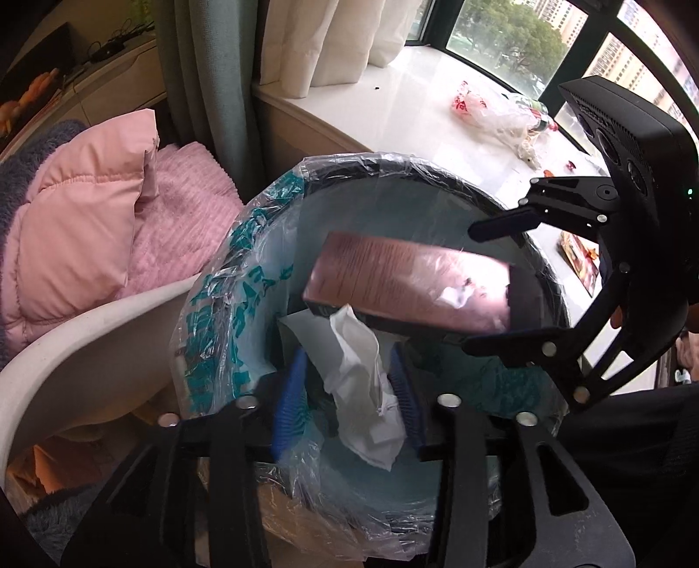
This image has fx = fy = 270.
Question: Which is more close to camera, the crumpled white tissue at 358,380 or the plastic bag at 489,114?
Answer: crumpled white tissue

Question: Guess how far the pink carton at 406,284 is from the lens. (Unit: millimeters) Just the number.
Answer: 159

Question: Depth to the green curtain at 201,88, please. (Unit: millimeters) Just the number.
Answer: 272

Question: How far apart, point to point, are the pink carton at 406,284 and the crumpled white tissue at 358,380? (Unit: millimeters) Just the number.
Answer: 79

